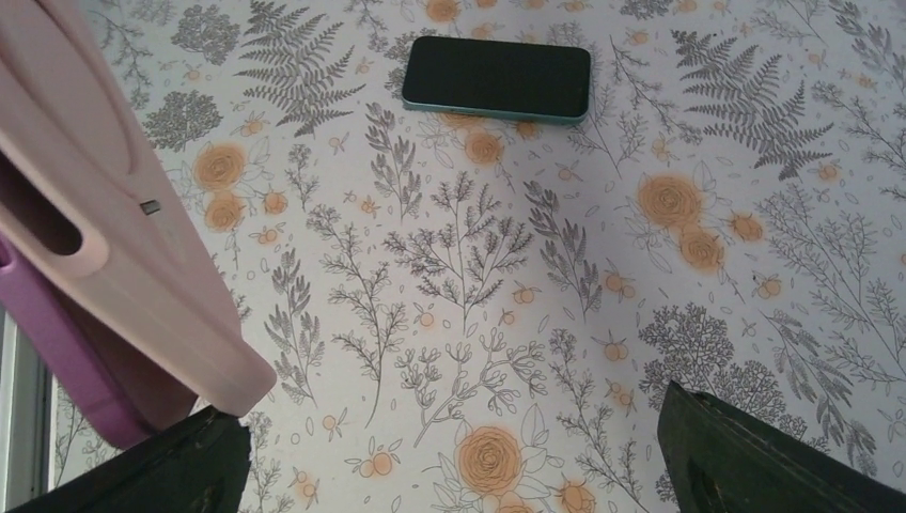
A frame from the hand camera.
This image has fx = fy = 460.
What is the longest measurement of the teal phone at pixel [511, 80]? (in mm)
146 millimetres
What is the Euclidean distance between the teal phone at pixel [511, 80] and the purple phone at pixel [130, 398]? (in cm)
34.3 centimetres
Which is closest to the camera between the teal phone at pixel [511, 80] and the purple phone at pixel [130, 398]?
the purple phone
